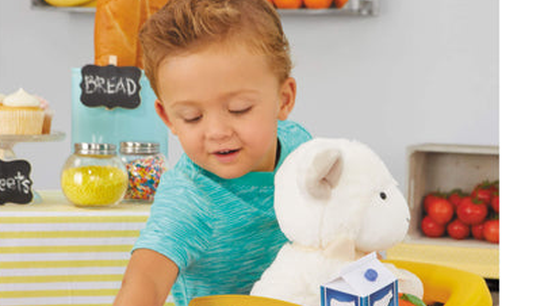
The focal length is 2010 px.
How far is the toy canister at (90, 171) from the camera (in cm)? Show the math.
Opposite edges: (60, 175), (128, 175)
Actual span ≈ 11.0 cm
Span in the image = 128 - 60 = 68 px
Distance from the camera = focal length · actual span / span in the image = 2010 · 11.0 / 68 = 325.1 cm
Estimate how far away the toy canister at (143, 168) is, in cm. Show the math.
Opposite edges: (141, 142), (141, 201)
Actual span ≈ 10.0 cm
Span in the image = 201 - 142 = 59 px
Distance from the camera = focal length · actual span / span in the image = 2010 · 10.0 / 59 = 340.7 cm
